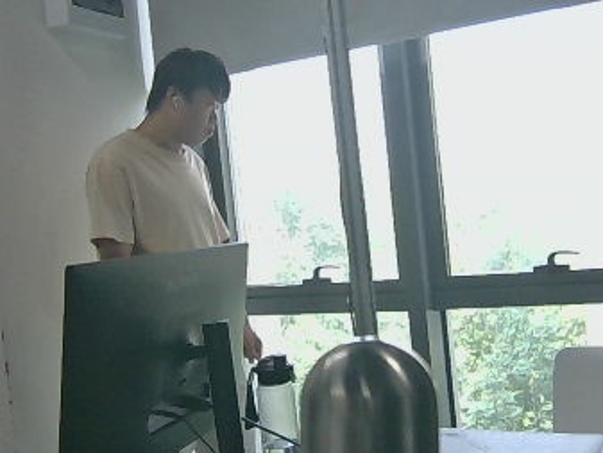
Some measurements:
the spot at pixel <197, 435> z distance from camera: 4.2 ft
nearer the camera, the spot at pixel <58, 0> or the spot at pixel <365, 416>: The spot at pixel <365, 416>
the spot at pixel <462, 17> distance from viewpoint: 8.7 ft
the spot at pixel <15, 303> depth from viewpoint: 7.9 ft
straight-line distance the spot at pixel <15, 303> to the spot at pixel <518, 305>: 5.2 ft
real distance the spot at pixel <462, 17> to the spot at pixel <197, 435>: 6.0 ft
